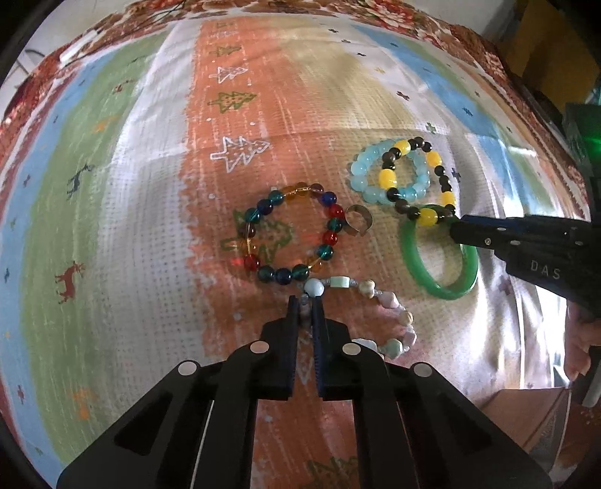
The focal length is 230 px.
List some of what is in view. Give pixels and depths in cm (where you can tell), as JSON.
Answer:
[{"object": "yellow-and-black bead bracelet", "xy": [432, 184]}, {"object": "pastel stone-and-shell bracelet", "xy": [391, 301]}, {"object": "patterned cloth", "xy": [132, 188], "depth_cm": 12.3}, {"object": "light blue bead bracelet", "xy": [370, 188]}, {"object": "bangle", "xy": [440, 260]}, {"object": "multicoloured glass bead bracelet", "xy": [289, 233]}]

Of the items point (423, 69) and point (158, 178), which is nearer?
point (158, 178)

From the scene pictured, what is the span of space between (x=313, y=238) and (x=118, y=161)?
165 mm

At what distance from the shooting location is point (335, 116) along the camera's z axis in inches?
6.90

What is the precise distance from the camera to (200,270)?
4.54 inches

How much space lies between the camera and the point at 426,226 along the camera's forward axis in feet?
0.499

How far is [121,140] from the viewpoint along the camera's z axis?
13.6 cm

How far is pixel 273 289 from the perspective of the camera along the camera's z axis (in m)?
0.120

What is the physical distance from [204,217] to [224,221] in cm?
1.3

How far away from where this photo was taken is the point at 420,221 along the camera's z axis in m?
0.143

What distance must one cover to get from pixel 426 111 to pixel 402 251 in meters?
0.192

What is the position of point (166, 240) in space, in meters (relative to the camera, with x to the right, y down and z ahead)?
(-0.080, -0.005, 0.117)

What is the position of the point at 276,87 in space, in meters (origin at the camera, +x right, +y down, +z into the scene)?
(-0.027, -0.155, 0.182)

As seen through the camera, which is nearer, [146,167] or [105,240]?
[105,240]

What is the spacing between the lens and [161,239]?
11.6 cm

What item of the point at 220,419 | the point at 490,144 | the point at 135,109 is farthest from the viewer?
the point at 490,144

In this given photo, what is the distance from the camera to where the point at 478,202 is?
0.561ft
